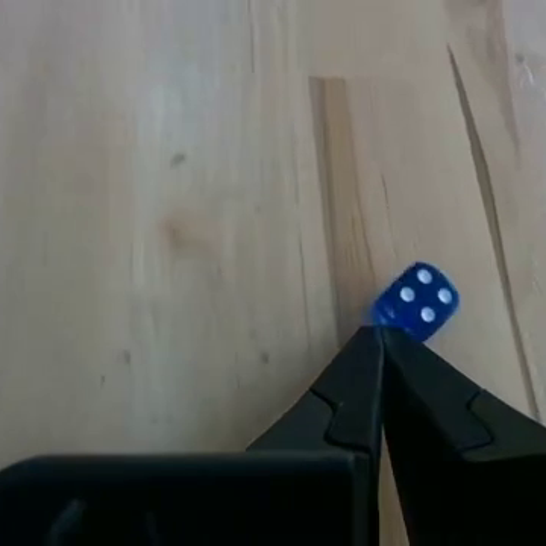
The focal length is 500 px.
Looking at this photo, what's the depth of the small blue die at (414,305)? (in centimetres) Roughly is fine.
Around 11 centimetres

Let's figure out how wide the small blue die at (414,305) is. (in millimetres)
Around 16 millimetres

